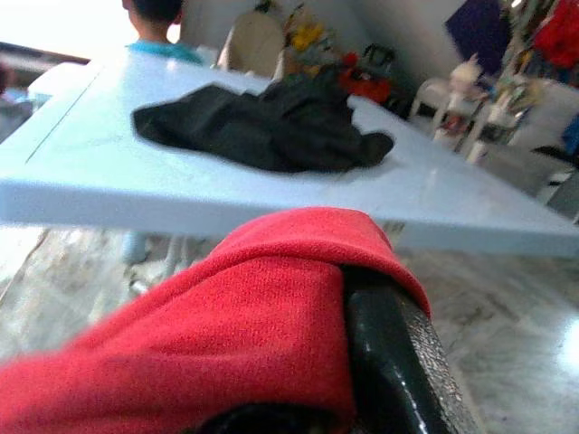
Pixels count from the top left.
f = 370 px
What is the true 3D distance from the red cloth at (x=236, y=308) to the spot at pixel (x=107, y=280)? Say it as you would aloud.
One hundred twenty-seven centimetres

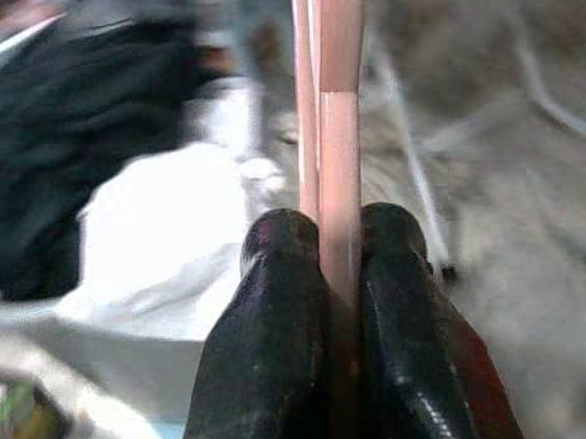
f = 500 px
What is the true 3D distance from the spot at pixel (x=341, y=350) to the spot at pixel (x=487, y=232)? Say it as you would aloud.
One hundred centimetres

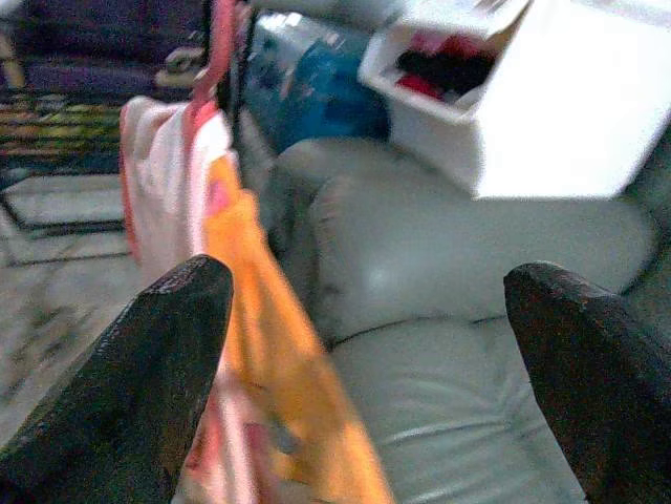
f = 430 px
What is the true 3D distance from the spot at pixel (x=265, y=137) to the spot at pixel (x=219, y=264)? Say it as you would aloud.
One hundred centimetres

